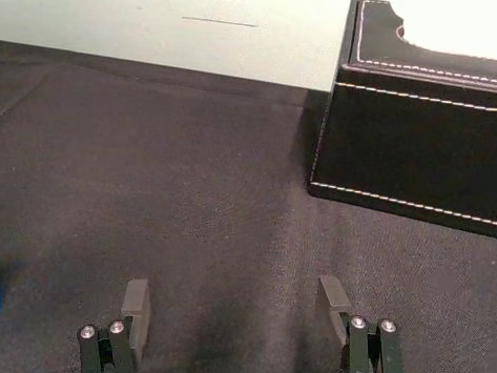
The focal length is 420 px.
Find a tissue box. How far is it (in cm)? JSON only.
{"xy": [430, 133], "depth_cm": 22.6}
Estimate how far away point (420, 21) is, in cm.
24.3
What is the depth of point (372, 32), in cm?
25.6
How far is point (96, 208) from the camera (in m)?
0.266
